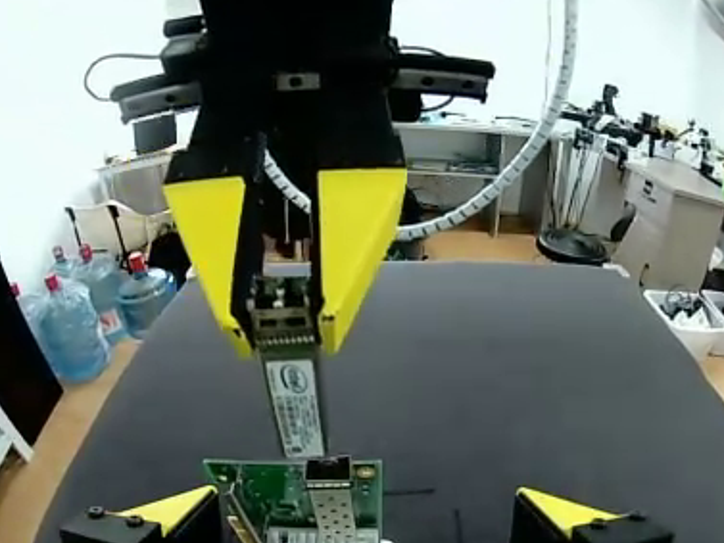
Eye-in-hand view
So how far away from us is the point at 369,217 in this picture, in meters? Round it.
0.09 m
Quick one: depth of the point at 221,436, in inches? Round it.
12 in
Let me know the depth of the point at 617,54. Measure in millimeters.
2191 mm
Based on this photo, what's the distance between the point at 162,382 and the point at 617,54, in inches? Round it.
128 in
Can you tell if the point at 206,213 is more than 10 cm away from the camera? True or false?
False
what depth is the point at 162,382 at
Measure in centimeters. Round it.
38 cm
